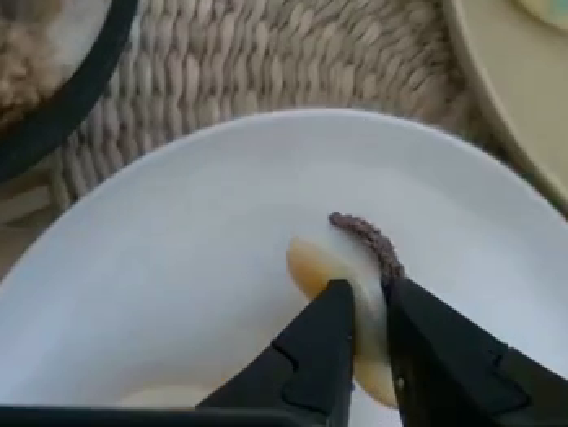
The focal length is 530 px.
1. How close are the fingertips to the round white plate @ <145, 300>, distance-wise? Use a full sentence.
The separation between the fingertips and the round white plate @ <145, 300> measures 5.6cm.
